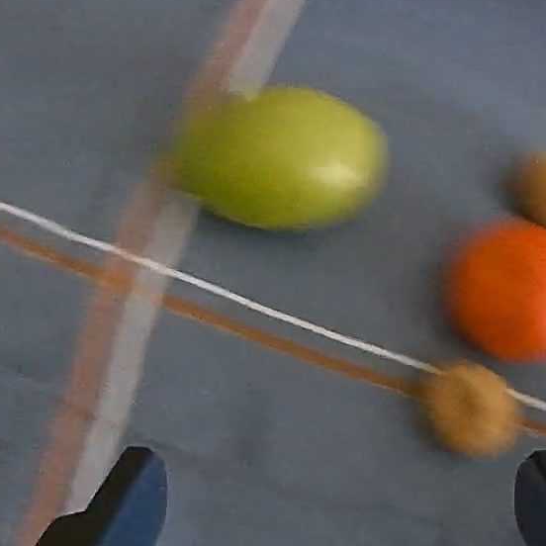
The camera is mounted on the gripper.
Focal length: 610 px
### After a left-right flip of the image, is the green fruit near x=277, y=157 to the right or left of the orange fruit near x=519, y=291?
right

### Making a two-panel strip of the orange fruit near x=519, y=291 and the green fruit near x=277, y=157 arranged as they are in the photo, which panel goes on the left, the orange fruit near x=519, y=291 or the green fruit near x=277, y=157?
the green fruit

